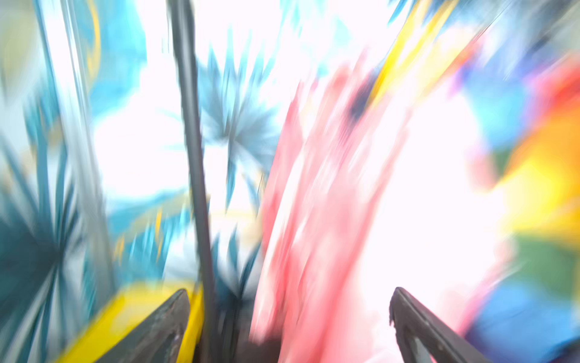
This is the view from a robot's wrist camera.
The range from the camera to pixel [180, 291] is 90 mm.
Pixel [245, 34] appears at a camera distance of 494 mm.
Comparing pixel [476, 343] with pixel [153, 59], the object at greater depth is pixel [153, 59].
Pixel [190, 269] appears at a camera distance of 552 mm.
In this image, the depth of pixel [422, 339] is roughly 73 mm.
